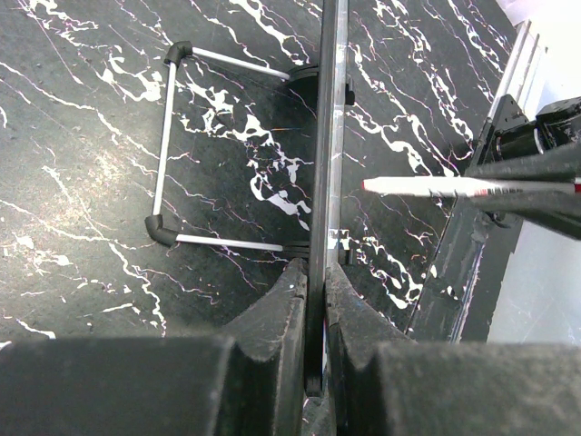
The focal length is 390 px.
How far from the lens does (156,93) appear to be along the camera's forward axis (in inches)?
11.83

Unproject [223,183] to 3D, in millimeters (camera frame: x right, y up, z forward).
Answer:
(-52, 27, 314)

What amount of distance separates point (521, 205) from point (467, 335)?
28.5cm

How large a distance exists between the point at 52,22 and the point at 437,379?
0.329 metres

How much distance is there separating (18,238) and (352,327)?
239 mm

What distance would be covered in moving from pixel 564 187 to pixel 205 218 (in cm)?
23.6

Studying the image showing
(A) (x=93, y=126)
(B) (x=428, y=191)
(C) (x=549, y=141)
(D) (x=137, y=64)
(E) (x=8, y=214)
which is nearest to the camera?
(B) (x=428, y=191)

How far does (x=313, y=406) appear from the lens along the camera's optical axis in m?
0.321

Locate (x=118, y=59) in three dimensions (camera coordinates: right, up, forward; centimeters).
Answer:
(-12.3, 11.3, 29.1)

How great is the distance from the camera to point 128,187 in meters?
0.280

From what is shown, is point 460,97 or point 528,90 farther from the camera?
point 528,90

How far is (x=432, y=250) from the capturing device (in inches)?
16.82

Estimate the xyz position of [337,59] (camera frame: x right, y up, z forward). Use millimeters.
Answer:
(17, 55, 136)

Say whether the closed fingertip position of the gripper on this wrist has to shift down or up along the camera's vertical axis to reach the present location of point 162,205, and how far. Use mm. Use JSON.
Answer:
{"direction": "up", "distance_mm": 28}

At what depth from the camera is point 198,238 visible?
0.295 meters

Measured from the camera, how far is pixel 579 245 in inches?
24.17

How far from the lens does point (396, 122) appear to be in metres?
0.431

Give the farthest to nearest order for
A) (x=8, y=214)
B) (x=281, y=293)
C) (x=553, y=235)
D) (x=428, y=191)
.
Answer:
(x=553, y=235) → (x=8, y=214) → (x=428, y=191) → (x=281, y=293)

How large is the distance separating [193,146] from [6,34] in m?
0.130

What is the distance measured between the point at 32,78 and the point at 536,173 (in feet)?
1.012

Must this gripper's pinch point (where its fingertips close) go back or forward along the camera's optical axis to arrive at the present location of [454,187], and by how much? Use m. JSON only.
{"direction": "forward", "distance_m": 0.063}

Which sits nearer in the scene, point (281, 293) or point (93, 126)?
point (281, 293)

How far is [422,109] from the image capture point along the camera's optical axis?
0.459 metres

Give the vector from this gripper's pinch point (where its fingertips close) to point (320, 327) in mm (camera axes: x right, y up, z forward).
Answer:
(0, -14, -32)

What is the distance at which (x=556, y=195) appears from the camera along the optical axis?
187mm

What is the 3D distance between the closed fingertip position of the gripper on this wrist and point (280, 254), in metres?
0.182
